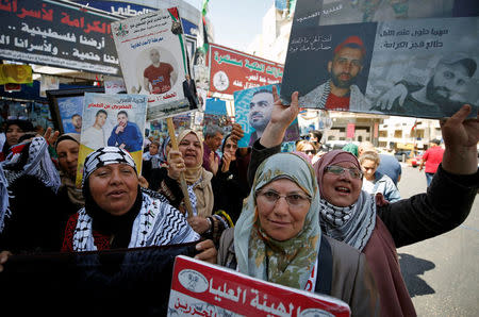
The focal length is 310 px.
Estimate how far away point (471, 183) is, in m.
0.848
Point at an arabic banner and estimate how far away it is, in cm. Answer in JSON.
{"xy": [154, 61], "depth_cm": 129.1}
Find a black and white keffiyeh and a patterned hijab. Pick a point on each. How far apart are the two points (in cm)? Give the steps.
Black and white keffiyeh: pixel (144, 226), depth ≈ 98.1 cm
Patterned hijab: pixel (269, 249), depth ≈ 82.7 cm
Gap across the image ≈ 38.0 cm
Depth gap = 98.1 − 82.7 = 15.4 cm
Total distance = √(gap across the image² + depth gap²) = √(38.0² + 15.4²) = 41.0 cm
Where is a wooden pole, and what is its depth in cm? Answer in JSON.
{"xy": [181, 173], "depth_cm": 127.0}
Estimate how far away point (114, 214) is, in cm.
98.0
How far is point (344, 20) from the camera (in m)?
0.939
